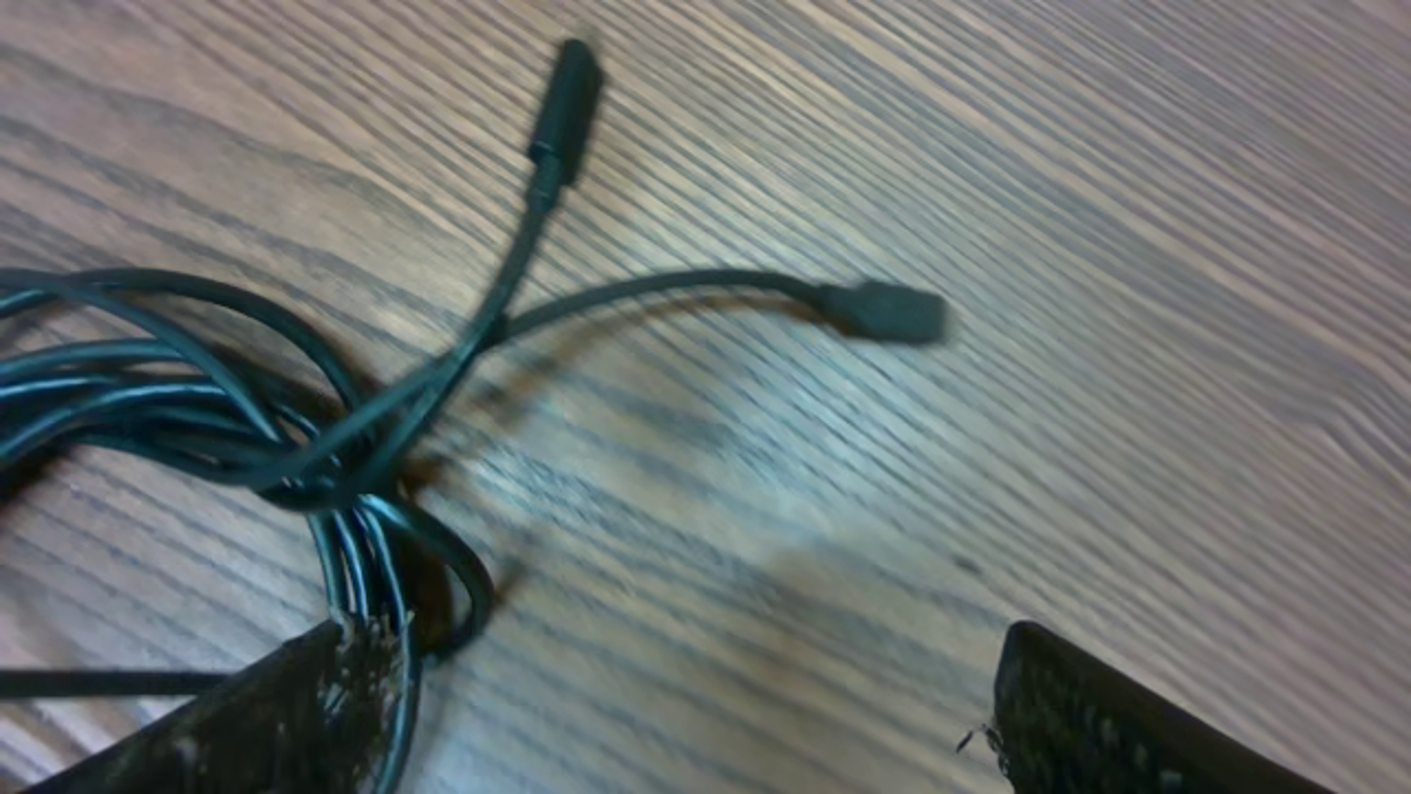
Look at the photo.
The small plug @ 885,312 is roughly 0.5 inches across.
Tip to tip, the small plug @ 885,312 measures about 1.2 inches.
